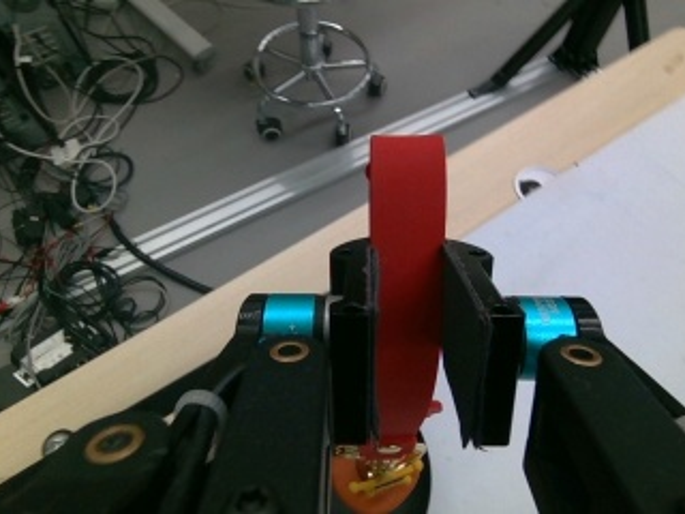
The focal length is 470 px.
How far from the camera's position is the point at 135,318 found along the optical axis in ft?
3.456

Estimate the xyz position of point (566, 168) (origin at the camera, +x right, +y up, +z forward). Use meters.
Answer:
(0.235, 0.093, 0.476)

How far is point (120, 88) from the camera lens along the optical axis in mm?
1340

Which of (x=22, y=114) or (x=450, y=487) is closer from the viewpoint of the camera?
(x=450, y=487)

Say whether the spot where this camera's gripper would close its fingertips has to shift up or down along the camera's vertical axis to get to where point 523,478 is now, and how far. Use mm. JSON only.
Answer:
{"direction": "down", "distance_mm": 153}

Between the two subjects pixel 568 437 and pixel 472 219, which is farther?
pixel 472 219

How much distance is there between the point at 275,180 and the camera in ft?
3.973

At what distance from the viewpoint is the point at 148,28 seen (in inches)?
57.12

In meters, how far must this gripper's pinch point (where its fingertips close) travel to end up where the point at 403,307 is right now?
0.007

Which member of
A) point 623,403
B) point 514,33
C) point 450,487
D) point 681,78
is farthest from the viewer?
point 514,33

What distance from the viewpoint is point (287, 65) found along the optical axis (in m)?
1.350

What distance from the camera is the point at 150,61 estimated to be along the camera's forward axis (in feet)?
4.521

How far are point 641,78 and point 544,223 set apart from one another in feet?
0.890

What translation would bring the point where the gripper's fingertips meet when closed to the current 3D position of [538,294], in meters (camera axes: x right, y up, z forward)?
(0.157, -0.025, 0.286)

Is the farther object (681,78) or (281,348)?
(681,78)

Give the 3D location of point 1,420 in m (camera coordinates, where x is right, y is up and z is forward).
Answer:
(-0.264, -0.127, 0.369)

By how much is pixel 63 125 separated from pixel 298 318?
4.696 ft

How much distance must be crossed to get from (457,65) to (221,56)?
0.714 m

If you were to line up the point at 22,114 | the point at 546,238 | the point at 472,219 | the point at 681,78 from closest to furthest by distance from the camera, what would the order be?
the point at 546,238
the point at 472,219
the point at 681,78
the point at 22,114

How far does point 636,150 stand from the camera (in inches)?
18.21

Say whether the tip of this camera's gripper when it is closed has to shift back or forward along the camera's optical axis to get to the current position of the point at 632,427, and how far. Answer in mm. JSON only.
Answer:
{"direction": "back", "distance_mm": 60}

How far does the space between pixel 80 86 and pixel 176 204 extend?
0.480m

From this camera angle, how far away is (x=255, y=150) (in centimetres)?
125.6

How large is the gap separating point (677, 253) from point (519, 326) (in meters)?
0.437

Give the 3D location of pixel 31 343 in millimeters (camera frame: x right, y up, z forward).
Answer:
(-654, -182, 999)

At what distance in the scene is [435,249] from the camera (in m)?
0.104

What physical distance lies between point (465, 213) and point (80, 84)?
1283 millimetres
